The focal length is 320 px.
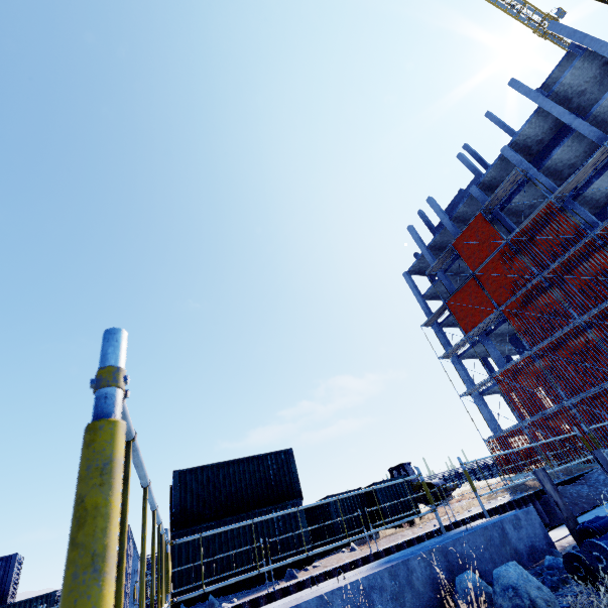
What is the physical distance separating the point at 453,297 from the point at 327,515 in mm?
22006

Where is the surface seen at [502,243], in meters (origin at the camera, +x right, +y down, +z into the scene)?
(16.31, -4.95, 26.12)

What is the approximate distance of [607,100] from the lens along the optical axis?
22.0 metres

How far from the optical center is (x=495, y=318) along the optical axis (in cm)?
2756

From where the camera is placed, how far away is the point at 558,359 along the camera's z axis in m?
24.0

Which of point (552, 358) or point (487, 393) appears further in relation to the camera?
point (487, 393)

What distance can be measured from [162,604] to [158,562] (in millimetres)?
661

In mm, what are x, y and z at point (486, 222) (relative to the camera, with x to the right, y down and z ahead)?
(15758, -7033, 27494)

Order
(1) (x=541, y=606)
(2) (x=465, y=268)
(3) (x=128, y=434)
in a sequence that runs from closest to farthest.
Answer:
(3) (x=128, y=434) → (1) (x=541, y=606) → (2) (x=465, y=268)

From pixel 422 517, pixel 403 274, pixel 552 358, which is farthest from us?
pixel 403 274

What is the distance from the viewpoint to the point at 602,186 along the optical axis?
901 inches

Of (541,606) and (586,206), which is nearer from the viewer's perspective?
(541,606)

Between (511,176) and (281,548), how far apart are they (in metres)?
30.0

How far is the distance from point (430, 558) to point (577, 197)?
29275 mm

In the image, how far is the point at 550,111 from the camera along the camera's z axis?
2484 cm

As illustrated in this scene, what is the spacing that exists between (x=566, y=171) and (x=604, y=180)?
4702 mm

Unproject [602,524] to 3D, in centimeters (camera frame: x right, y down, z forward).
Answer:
(248, 183, 262)

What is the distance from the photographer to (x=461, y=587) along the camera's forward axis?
10.1ft

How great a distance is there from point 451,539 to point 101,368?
15.0ft

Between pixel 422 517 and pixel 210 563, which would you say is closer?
pixel 210 563

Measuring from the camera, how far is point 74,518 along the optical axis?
0.54 meters

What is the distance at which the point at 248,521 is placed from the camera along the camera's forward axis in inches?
158

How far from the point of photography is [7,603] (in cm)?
1990
